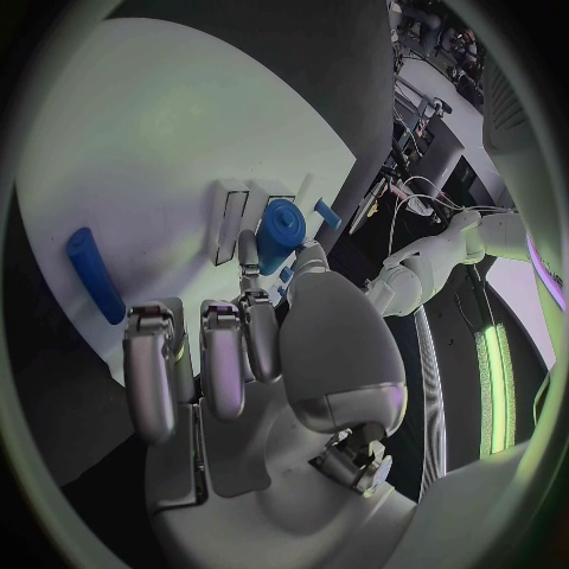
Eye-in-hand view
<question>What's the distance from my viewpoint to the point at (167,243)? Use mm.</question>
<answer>88 mm.</answer>
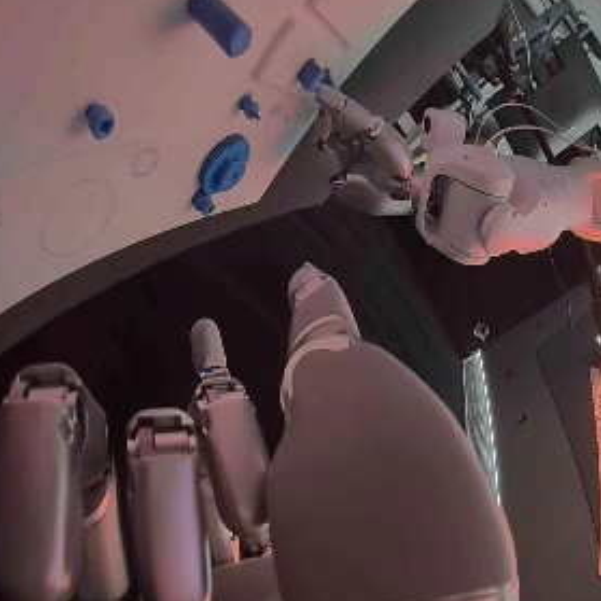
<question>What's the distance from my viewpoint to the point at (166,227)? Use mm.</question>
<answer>311 mm.</answer>
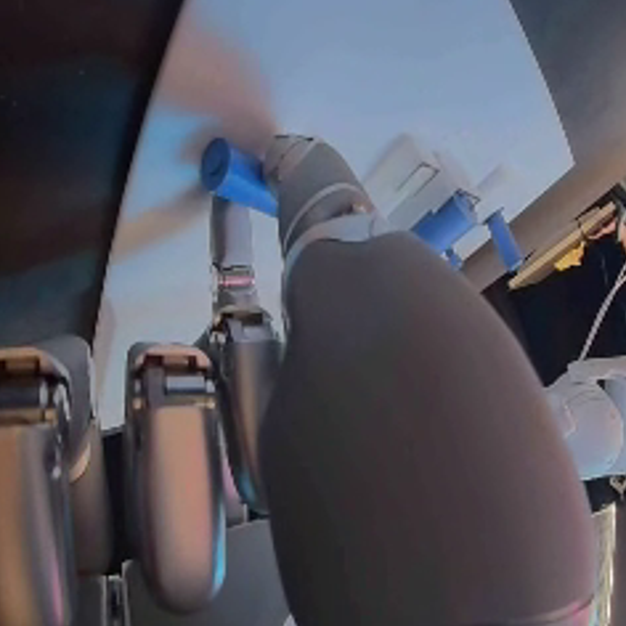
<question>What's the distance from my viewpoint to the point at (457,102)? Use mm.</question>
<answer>145 mm.</answer>
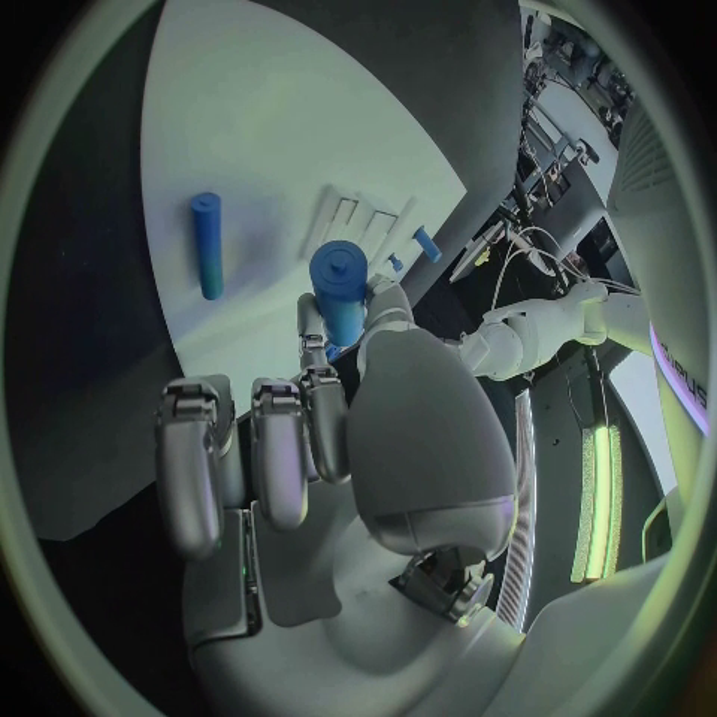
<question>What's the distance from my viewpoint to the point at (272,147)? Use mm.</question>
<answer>75 mm.</answer>
